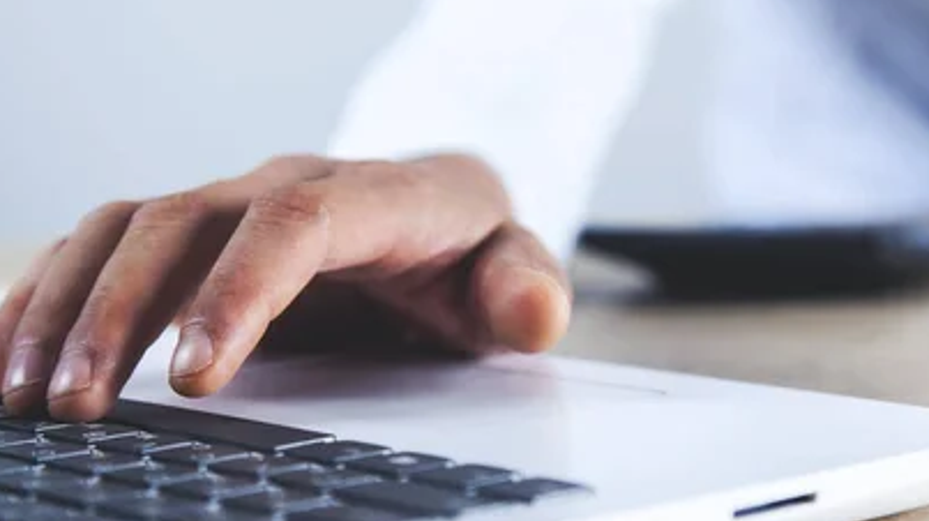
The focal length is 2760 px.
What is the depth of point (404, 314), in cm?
101.6
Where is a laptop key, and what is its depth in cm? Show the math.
Pixel: (213, 427)
Opposite edges: (111, 411), (330, 436)
Size in pixels = √((330 − 111)² + (436 − 411)²) = 220 px
Actual size ≈ 6.3 cm
Depth = focal length × actual size ÷ size in pixels = 2760 × 6.3 ÷ 220 = 79.0 cm
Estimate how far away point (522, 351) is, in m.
0.95
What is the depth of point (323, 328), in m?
1.02
